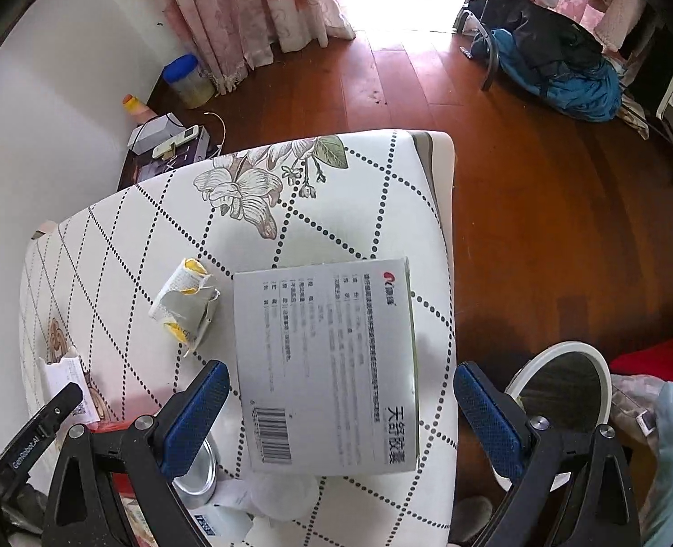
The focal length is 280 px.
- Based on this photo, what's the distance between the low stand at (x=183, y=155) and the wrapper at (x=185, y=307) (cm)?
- approximately 67.8cm
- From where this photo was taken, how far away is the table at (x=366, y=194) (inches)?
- approximately 6.4in
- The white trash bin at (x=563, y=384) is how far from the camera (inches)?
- approximately 14.1in
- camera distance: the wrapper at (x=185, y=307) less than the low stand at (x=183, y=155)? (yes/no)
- yes
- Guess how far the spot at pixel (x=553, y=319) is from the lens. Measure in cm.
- approximately 52.1cm
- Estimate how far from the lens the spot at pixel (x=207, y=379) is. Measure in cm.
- approximately 9.1cm
